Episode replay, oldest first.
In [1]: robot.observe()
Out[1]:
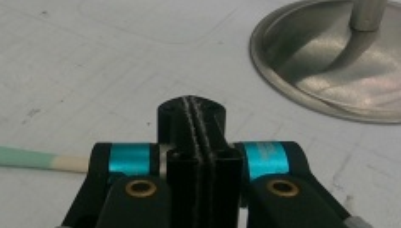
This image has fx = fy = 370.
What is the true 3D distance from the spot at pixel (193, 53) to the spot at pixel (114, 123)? About 8.8 cm apart.
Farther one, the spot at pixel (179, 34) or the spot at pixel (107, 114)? Farther: the spot at pixel (179, 34)
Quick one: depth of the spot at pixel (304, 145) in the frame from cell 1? It's roughly 21.7 cm from the lens.
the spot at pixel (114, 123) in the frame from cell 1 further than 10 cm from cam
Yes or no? yes
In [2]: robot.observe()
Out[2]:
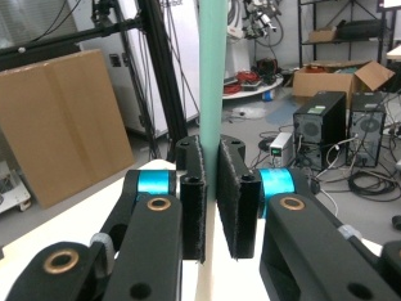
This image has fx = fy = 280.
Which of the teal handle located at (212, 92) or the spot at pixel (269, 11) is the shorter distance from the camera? The teal handle located at (212, 92) is closest.
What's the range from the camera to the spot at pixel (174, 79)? The spot at pixel (174, 79) sits about 145.1 cm away.
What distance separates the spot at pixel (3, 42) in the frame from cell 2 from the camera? Roughly 207.7 cm.
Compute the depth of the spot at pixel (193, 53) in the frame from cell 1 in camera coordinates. Around 28.4 cm.
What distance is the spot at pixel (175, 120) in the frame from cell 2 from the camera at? Around 153.4 cm.
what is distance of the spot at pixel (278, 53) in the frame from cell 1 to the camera The camera is 27.3 cm from the spot at pixel (278, 53) in the frame from cell 1.
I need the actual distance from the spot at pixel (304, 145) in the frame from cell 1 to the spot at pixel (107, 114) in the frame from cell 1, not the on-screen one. Straight line: 12.2 cm.
